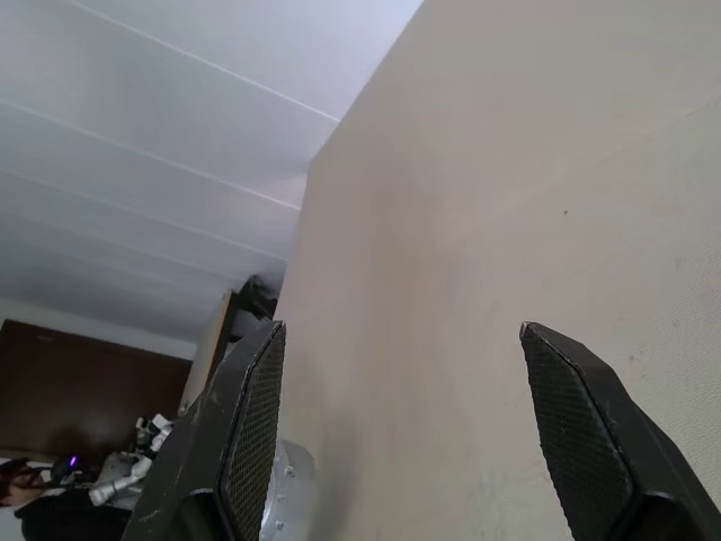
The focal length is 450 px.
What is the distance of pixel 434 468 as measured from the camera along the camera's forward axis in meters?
0.243

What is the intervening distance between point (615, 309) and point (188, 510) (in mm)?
169

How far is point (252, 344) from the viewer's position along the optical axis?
9.1cm

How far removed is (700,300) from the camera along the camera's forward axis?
14.6 cm

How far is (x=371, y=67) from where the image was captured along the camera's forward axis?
0.730 metres

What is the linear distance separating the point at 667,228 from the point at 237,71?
0.803 m

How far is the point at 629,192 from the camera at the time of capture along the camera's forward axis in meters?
0.183

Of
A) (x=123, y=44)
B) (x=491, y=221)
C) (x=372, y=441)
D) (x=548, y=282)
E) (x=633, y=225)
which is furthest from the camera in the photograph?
(x=123, y=44)

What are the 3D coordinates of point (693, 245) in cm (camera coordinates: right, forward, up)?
(11.8, 15.3, 0.8)

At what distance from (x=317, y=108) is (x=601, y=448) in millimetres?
846

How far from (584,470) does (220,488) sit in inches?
2.37

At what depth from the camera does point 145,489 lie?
0.063m

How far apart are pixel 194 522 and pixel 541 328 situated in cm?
7.9

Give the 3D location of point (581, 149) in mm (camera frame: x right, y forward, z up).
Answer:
(111, 215, 58)

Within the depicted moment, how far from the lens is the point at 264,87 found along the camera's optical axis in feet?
2.711

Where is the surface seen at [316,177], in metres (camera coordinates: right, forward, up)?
(-0.076, 0.892, 0.183)

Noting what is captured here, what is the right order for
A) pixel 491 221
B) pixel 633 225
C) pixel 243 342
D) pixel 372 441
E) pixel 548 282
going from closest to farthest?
pixel 243 342
pixel 633 225
pixel 548 282
pixel 491 221
pixel 372 441

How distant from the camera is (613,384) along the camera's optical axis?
0.257ft

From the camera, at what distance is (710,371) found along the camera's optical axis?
0.137m

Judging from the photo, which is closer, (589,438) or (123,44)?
(589,438)

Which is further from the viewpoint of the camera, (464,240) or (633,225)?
(464,240)

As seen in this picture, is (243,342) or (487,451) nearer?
(243,342)
